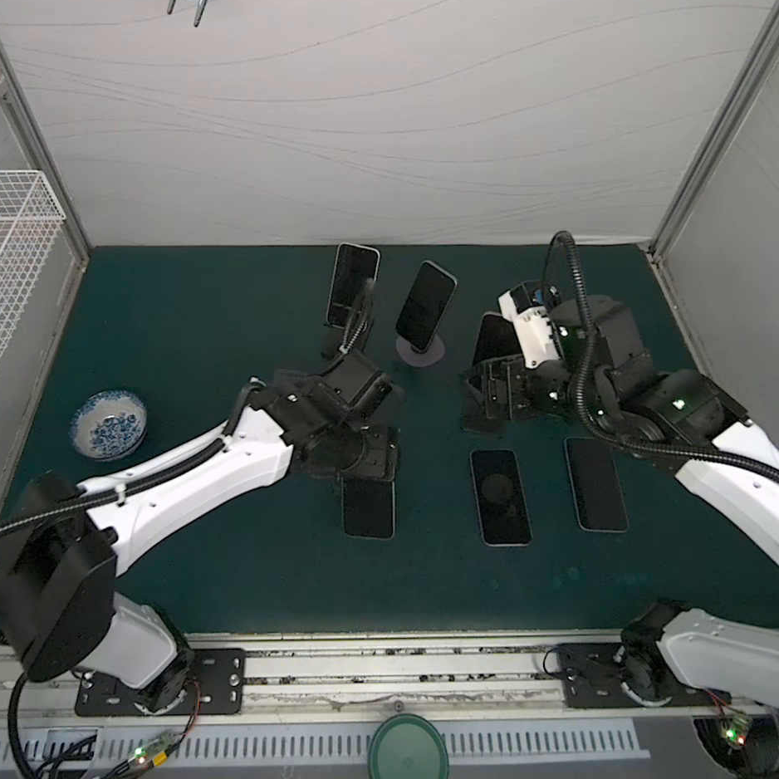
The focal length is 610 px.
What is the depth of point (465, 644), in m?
0.787
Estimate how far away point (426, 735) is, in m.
0.627
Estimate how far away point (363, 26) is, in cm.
91.7
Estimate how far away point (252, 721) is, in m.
0.735
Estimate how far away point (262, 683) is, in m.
0.763
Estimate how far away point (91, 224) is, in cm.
123.3
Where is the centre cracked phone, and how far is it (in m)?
(503, 511), 0.886 m
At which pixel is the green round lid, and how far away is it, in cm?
(409, 755), 62.0 cm
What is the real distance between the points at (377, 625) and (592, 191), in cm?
86.0
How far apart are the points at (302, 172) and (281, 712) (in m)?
0.857
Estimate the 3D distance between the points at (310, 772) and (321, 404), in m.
0.437
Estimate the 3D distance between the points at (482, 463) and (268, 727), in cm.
44.8
